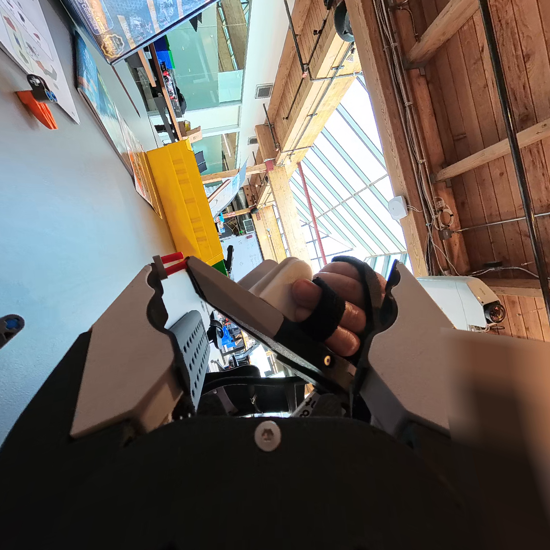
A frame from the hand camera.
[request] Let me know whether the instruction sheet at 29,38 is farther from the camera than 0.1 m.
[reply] Yes.
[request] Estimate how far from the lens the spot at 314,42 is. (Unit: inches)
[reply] Roughly 161.6 in from the viewpoint.
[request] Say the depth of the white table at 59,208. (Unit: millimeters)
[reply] About 161 mm from the camera.
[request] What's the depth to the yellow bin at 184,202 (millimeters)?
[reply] Depth: 537 mm.
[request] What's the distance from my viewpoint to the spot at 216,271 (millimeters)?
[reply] Maybe 132 mm.
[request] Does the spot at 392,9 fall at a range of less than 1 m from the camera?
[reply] No.
